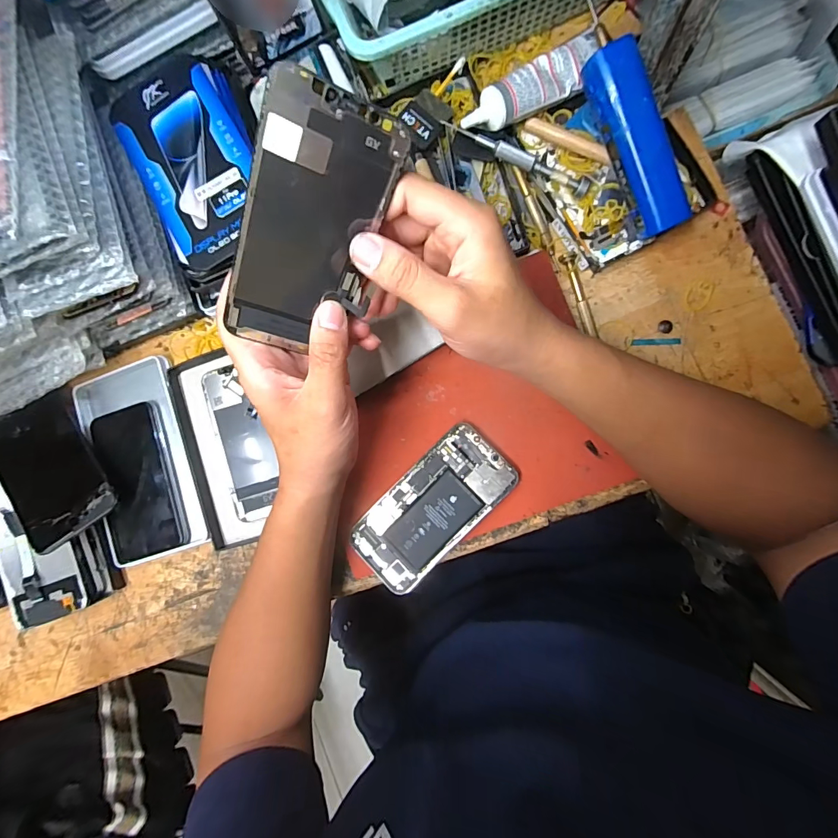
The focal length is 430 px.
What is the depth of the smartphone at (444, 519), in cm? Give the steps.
Edge pixels: (370, 569), (493, 446)
True span across the view ≈ 14.7 cm
Span in the image = sqrt((493 - 370)^2 + (569 - 446)^2) = 174 px
Depth = focal length * true span / span in the image = 430 * 14.7 / 174 = 36.3 cm
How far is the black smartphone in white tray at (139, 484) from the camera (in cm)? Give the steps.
Edge pixels: (118, 410), (154, 556)
True span across the view ≈ 14.4 cm
Span in the image = sqrt((154 - 118)^2 + (556 - 410)^2) = 150 px
Depth = focal length * true span / span in the image = 430 * 14.4 / 150 = 41.3 cm
